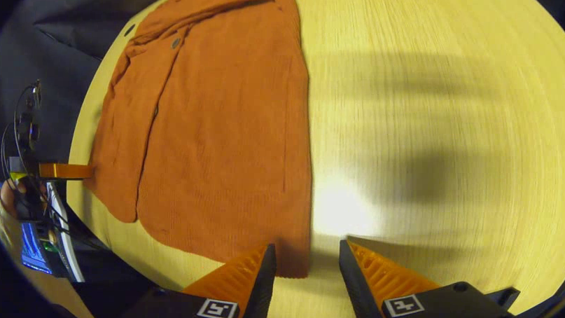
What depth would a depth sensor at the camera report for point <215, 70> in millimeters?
234

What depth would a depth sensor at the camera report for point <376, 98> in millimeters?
169

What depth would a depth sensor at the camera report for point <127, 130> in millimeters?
284

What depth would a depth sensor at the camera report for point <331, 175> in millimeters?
173

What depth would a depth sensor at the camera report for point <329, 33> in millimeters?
198

